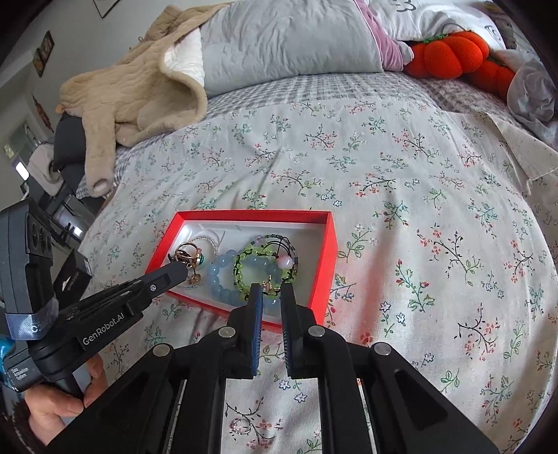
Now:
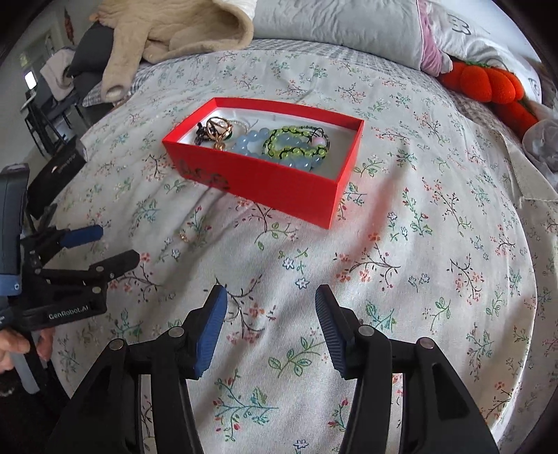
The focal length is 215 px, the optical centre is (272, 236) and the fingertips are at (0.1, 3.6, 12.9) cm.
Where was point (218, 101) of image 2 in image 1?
[184, 215]
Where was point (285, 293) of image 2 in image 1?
[286, 408]
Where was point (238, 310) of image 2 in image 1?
[251, 424]
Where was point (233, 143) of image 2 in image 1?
[205, 271]
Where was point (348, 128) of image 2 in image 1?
[316, 223]
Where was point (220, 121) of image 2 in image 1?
[189, 247]
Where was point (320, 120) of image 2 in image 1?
[285, 221]
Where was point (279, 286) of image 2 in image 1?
[280, 404]
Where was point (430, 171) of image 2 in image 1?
[425, 216]
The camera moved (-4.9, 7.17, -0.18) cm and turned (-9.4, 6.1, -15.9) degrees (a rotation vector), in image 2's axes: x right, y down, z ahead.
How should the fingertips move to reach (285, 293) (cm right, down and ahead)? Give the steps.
In image 1: (286, 408)
Lens distortion: too large to triangulate
Depth by eye ~ 15.6 cm
Right of the camera ~ 0.9 cm
Down from the camera ~ 4.3 cm
Offset = (right, down, depth) - fingertips = (0.9, 4.3, 15.6) - (0.1, 3.6, 12.9) = (0.8, 0.7, 2.7) cm
If I closed now, would that point be between the fingertips? no
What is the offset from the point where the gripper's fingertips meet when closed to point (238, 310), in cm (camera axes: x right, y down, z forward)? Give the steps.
In image 1: (251, 424)
Lens distortion: too large to triangulate
Depth by eye ~ 15.1 cm
Right of the camera ~ -2.5 cm
Down from the camera ~ 5.5 cm
Offset = (right, down, depth) - fingertips = (-2.5, 5.5, 15.1) - (0.1, 3.6, 12.9) = (-2.6, 1.9, 2.2) cm
If I closed now, would that point be between the fingertips? no
